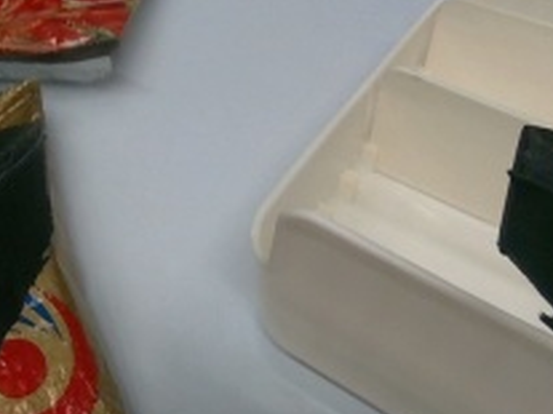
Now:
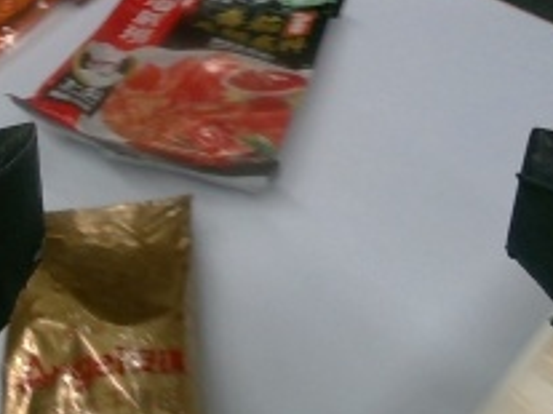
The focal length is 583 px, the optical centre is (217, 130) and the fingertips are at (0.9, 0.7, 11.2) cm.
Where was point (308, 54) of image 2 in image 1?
out of view
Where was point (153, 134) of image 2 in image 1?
out of view
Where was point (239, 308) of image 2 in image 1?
[95, 172]
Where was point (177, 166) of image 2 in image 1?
[23, 62]
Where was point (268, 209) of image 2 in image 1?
[114, 95]
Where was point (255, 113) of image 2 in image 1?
[94, 11]
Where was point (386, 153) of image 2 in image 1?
[222, 41]
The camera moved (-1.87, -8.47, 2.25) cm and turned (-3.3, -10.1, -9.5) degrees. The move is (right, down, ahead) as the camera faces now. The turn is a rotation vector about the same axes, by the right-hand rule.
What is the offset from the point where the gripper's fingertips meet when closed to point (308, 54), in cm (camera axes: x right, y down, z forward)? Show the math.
In image 1: out of view, so can't triangulate
Depth by eye ≈ 37.0 cm
Right of the camera = (x − centre x) × depth ÷ focal length = (308 − 217) × 37.0 ÷ 583 = 5.8 cm
Down from the camera = (y − centre y) × depth ÷ focal length = (54 − 130) × 37.0 ÷ 583 = -4.8 cm
From the fingertips = (right, down, depth) − fingertips = (5.8, -4.8, 37.0) − (0.9, 0.7, 11.2) = (4.9, -5.5, 25.8) cm
Is that point where the fingertips would close? no
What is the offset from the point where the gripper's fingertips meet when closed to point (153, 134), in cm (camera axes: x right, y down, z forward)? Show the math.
In image 1: out of view, so can't triangulate
Depth by eye ≈ 30.5 cm
Right of the camera = (x − centre x) × depth ÷ focal length = (153 − 217) × 30.5 ÷ 583 = -3.3 cm
Down from the camera = (y − centre y) × depth ÷ focal length = (134 − 130) × 30.5 ÷ 583 = 0.2 cm
From the fingertips = (right, down, depth) − fingertips = (-3.3, 0.2, 30.5) − (0.9, 0.7, 11.2) = (-4.2, -0.5, 19.3) cm
Is that point where the fingertips would close? no
